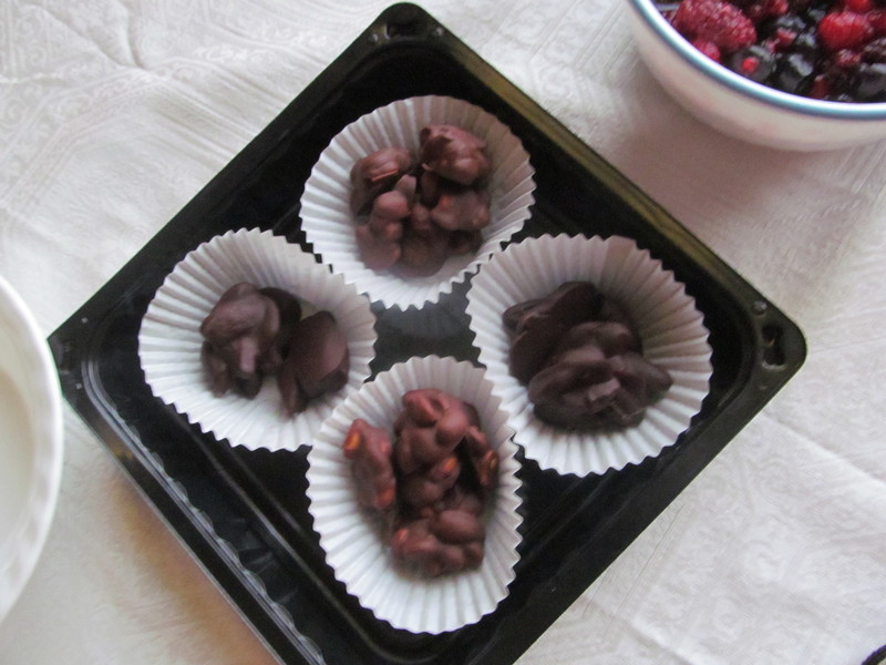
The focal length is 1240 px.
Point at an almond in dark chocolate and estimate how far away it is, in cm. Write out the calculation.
Pixel: (583, 362)
Endpoints: (510, 309), (645, 409)
Apparent size = sqrt((645 - 510)^2 + (409 - 309)^2) = 168 px
True size: about 4.3 cm
Distance = focal length * true size / apparent size = 1240 * 4.3 / 168 = 31.7 cm
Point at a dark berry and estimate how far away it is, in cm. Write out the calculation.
Pixel: (784, 26)
Endpoints: (760, 29), (807, 22)
Apparent size = sqrt((807 - 760)^2 + (29 - 22)^2) = 48 px
True size: about 1.2 cm
Distance = focal length * true size / apparent size = 1240 * 1.2 / 48 = 31.0 cm
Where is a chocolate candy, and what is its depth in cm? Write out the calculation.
Pixel: (428, 480)
Endpoints: (410, 391), (447, 571)
Apparent size = sqrt((447 - 410)^2 + (571 - 391)^2) = 184 px
True size: about 4.7 cm
Distance = focal length * true size / apparent size = 1240 * 4.7 / 184 = 31.7 cm
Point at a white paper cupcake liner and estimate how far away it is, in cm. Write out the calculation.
Pixel: (367, 531)
Endpoints: (400, 365), (424, 631)
Apparent size = sqrt((424 - 400)^2 + (631 - 365)^2) = 267 px
True size: about 7.0 cm
Distance = focal length * true size / apparent size = 1240 * 7.0 / 267 = 32.5 cm
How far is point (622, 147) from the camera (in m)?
0.35
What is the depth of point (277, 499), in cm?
34.8
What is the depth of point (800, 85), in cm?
31.3
